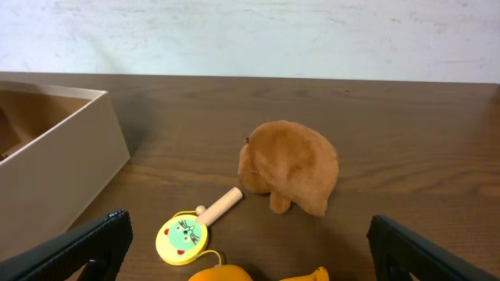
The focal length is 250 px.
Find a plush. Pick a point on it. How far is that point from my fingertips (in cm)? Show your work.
Where the fingertips would meet: at (247, 232), depth ≈ 9.5 cm
Plush: at (289, 164), depth ≈ 24.5 cm
Ahead = object depth - fingertip depth = 24.5 - 9.5 = 15.0 cm
Right of the fingertips ≈ 4.1 cm
Down from the fingertips ≈ -1.1 cm
Total distance = sqrt(ahead^2 + right^2 + down^2) = sqrt(15.0^2 + 4.1^2 + (-1.1)^2) = 15.6 cm
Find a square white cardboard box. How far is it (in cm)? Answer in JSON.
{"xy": [65, 155], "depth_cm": 24.6}
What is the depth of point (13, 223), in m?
0.20
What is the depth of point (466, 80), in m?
0.58
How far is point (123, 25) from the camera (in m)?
0.54
